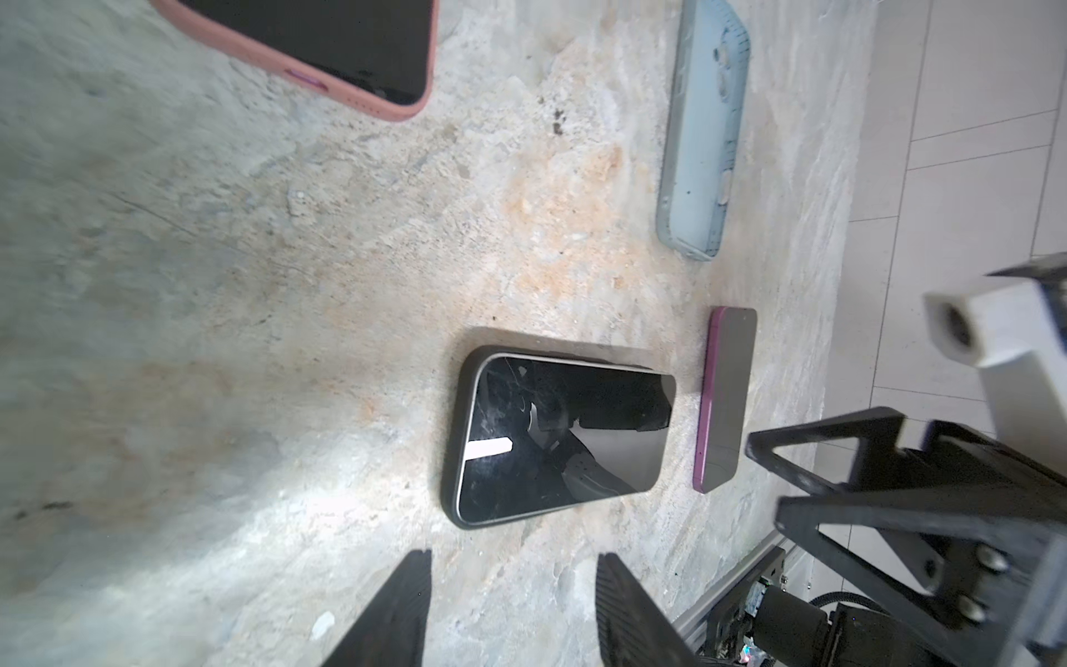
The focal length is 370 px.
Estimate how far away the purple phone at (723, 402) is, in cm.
29.9
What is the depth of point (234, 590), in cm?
11.6
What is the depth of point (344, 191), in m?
0.123
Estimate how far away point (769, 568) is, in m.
0.425
